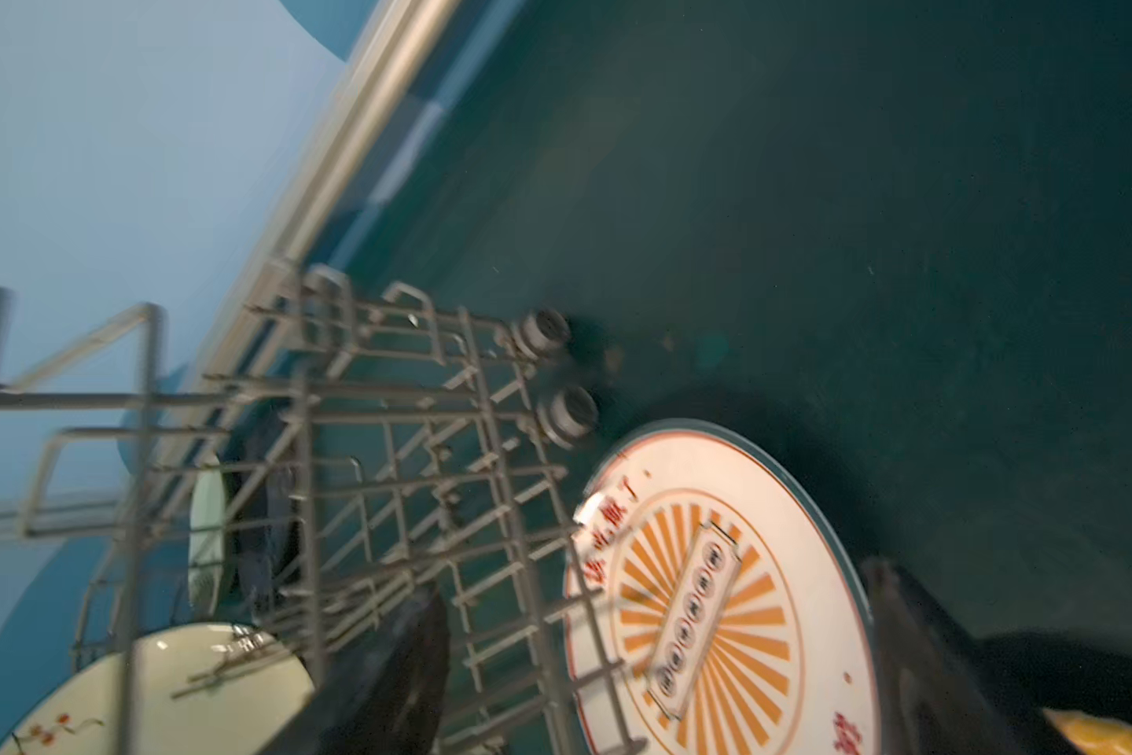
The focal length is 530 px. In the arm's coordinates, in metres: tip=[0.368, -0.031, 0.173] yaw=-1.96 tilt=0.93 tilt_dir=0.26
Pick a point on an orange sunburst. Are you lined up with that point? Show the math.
Orange sunburst: pixel (710, 622)
Going straight down, the gripper lands at: (882, 509)
Gap right in the image ≈ -0.075 m
Gap up in the image ≈ -0.049 m
Image right, in the arm's axes = (cos(yaw), sin(yaw)) = (cos(-1.96), sin(-1.96)) = (-0.379, -0.925)
Image up, in the arm's axes = (-sin(yaw), cos(yaw)) = (0.925, -0.379)
Move = gap right × image right + gap up × image up = -0.075 × (-0.379, -0.925) + (-0.049) × (0.925, -0.379) = (-0.017, 0.088) m
Target = tip + move = (0.368, -0.031) + (-0.017, 0.088) = (0.351, 0.057) m
Distance to move = √((-0.017)² + 0.088²) = 0.090 m
Lined up (within 0.02 m)? 0.090 ≥ 0.02, so no
